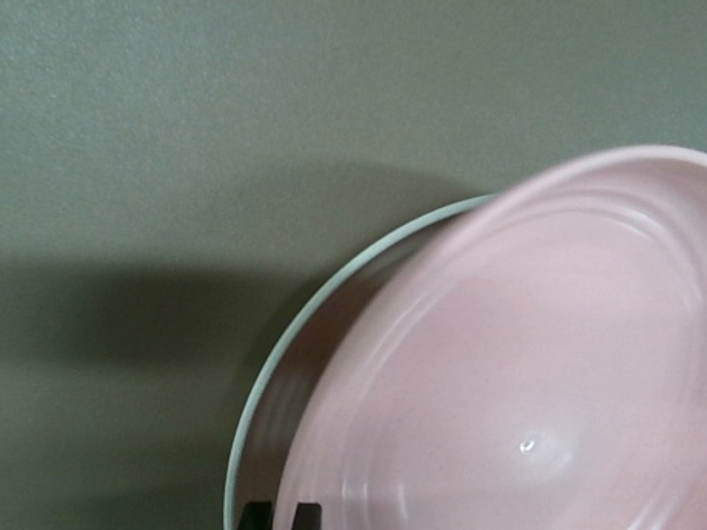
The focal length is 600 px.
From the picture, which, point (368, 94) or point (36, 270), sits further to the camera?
point (368, 94)

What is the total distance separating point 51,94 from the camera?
0.530ft

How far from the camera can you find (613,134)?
0.226 metres

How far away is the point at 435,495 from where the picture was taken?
20.3 centimetres

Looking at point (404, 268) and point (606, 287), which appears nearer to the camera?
point (404, 268)

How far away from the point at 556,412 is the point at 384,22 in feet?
0.477

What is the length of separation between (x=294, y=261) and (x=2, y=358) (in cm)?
9.1

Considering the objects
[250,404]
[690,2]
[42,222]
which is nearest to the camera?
[42,222]

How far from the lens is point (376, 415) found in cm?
18.7

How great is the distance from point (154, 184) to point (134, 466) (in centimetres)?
8.8

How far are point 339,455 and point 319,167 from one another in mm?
90

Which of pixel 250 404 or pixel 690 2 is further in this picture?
pixel 690 2

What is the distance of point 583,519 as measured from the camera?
0.228 m

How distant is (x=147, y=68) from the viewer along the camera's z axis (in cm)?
16.9

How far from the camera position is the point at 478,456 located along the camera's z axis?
20.8cm

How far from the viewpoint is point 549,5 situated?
8.25 inches

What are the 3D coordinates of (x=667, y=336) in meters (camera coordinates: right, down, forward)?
(0.114, 0.026, 0.221)

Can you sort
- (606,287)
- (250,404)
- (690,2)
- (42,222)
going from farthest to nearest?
(690,2) > (606,287) > (250,404) > (42,222)

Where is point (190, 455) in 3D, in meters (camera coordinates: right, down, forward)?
(-0.053, 0.062, 0.187)

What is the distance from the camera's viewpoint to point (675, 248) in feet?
0.674

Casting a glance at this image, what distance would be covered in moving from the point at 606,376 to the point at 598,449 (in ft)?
0.096

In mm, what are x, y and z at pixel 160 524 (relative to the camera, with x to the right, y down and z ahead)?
(-63, 85, 187)

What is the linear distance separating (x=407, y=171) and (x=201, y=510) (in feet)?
0.432
